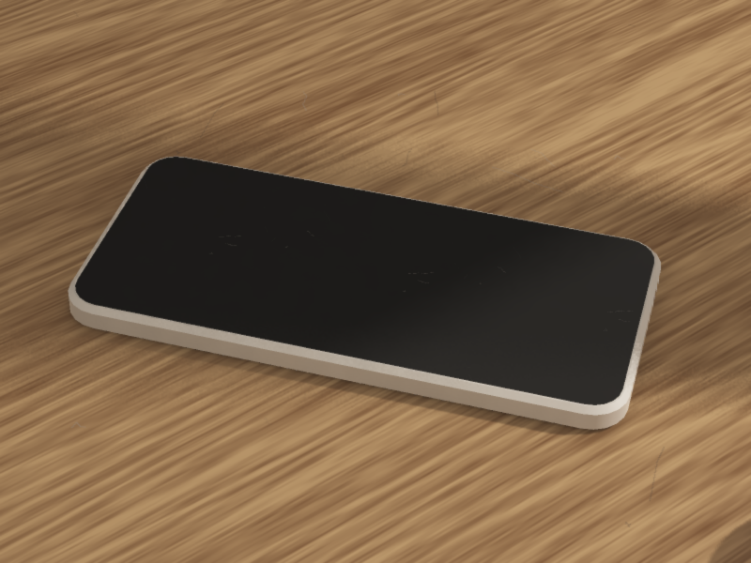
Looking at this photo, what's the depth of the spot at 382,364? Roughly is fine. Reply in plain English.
Roughly 463 mm from the viewpoint.
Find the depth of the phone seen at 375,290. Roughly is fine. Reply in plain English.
The camera is 485 mm from the phone seen at 375,290.
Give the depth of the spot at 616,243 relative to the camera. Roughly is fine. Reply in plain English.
Maybe 503 mm.
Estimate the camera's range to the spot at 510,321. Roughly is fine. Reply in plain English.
477 mm from the camera.
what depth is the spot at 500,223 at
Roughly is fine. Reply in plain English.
Its depth is about 509 mm.
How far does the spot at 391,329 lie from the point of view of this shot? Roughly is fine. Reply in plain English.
473 mm, roughly.
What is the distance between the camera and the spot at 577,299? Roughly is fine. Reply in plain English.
484 mm, roughly.
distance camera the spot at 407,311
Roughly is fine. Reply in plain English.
Roughly 479 mm from the viewpoint.
